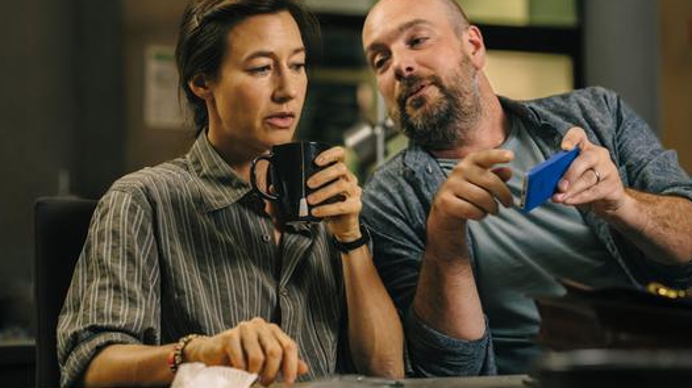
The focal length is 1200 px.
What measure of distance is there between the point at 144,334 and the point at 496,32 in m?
3.75

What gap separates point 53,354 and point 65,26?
2.70 metres

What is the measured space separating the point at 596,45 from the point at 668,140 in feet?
1.80

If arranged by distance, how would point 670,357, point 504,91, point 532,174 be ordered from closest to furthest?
point 670,357 → point 532,174 → point 504,91

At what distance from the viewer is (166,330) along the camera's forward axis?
154 centimetres

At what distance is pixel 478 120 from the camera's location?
2156 mm

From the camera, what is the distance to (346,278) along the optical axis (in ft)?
5.21

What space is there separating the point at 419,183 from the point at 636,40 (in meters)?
3.45

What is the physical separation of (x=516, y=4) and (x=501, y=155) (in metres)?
3.90

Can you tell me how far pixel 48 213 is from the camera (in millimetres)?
1603

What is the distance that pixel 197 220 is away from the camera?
1.58m

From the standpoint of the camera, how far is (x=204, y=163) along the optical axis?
165 cm

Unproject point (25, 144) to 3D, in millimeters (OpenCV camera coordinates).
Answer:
(-1062, -166, 3984)

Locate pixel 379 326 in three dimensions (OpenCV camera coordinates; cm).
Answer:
(4, 18, 159)

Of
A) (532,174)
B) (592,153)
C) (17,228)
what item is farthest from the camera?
(17,228)

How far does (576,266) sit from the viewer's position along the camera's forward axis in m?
2.02

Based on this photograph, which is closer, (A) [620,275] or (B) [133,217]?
(B) [133,217]

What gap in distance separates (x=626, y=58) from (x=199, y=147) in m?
3.83

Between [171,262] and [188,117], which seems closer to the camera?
[171,262]

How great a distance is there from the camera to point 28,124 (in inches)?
157

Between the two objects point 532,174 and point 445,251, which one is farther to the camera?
point 445,251

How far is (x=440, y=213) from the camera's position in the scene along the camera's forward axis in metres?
1.61

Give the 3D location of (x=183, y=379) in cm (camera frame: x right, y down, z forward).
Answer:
(-15, 17, 112)
